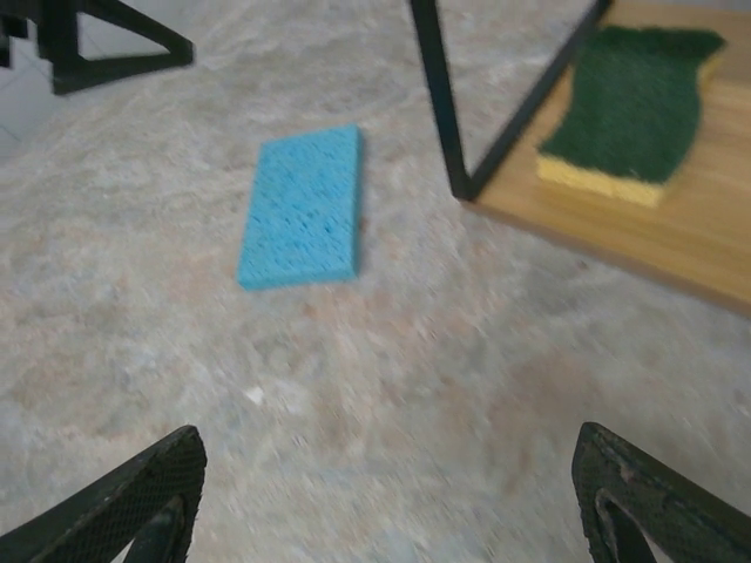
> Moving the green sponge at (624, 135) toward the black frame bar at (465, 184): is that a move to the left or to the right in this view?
left
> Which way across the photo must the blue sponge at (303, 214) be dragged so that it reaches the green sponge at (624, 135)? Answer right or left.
right
